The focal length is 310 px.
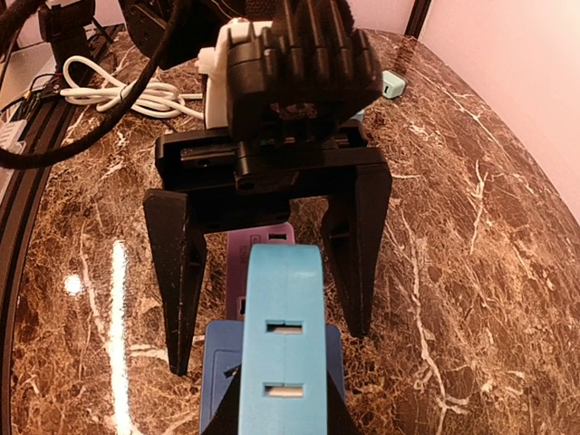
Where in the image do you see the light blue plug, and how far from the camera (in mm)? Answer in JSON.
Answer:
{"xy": [283, 363], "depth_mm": 54}

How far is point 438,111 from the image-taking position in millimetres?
426

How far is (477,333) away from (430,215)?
129mm

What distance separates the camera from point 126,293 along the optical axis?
215 mm

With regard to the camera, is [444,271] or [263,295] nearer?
[263,295]

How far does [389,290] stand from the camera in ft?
0.794

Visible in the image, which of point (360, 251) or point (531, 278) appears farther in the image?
point (531, 278)

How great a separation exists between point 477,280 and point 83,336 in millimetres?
344

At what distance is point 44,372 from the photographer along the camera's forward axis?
16.5 cm

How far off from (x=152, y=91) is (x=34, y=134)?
0.568 feet

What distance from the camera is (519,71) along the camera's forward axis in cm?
41.9

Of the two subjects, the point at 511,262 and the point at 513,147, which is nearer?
the point at 511,262

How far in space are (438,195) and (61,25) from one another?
55.9 centimetres

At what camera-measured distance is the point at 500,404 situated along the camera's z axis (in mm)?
184

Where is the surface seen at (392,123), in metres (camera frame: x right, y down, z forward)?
(0.149, -0.126, 0.385)

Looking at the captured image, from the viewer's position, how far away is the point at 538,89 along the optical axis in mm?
390

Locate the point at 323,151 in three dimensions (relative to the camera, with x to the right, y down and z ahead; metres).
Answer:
(0.018, -0.028, 0.130)

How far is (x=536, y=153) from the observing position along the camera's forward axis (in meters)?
0.425
